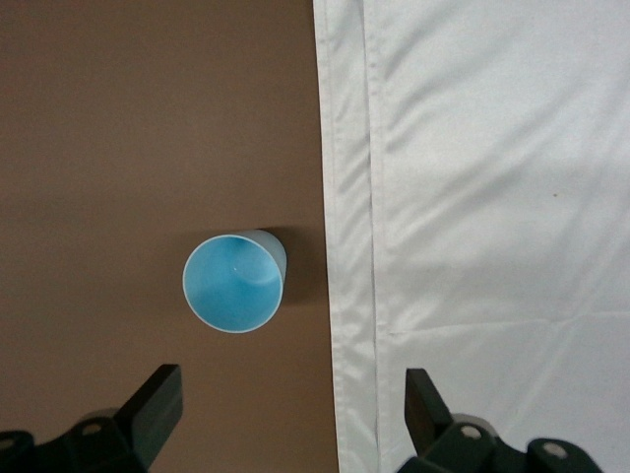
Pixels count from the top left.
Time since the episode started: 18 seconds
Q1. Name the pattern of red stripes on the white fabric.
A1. No red stripes; it's plain white

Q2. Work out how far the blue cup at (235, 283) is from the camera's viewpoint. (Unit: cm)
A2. 35.9 centimetres

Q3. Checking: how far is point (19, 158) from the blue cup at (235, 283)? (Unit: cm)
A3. 23.9 centimetres

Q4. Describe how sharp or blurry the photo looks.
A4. Fairly sharp and clear

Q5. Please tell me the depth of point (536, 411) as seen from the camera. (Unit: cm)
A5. 37.1 centimetres

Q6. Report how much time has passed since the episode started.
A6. 18 seconds have passed since the episode started.

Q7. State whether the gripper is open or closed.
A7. Open

